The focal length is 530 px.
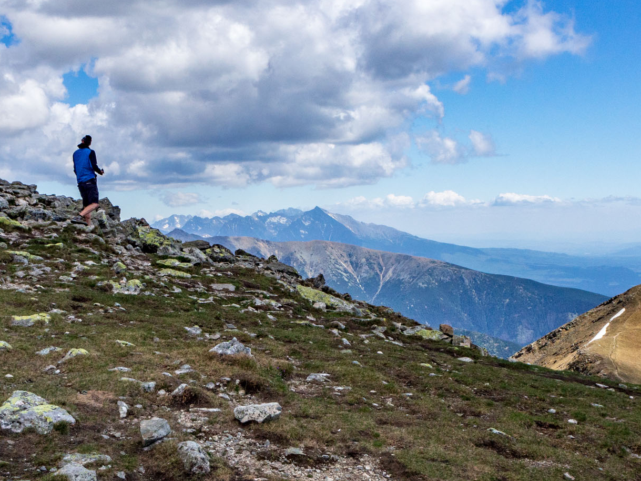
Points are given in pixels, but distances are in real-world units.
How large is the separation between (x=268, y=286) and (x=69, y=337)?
64.4 feet

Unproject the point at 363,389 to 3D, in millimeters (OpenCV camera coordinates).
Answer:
(1595, 5547, 19422)

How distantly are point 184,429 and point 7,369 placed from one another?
587 cm

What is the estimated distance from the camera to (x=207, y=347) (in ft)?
65.3

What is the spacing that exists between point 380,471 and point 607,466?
776 cm

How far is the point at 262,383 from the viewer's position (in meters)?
17.0

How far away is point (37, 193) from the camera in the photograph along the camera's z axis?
1636 inches

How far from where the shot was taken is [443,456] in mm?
14114

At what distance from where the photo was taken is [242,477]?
11624mm

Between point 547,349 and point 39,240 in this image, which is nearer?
point 39,240

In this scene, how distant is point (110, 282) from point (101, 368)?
12.4 m

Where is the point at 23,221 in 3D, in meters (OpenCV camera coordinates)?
(-19.46, -1.22, 34.62)

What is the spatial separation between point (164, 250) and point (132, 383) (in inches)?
945

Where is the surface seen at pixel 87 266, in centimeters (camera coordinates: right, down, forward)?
(-1319, 148, 2988)

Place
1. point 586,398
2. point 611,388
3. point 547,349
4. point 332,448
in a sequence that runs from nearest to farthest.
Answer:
point 332,448, point 586,398, point 611,388, point 547,349

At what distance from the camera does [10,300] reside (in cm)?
2120

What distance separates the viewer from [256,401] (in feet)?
52.6

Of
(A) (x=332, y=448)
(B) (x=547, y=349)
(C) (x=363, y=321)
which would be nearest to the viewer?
(A) (x=332, y=448)

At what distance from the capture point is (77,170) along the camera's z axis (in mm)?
31879

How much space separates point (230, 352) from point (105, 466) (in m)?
7.83

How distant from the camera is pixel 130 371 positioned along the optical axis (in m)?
16.1
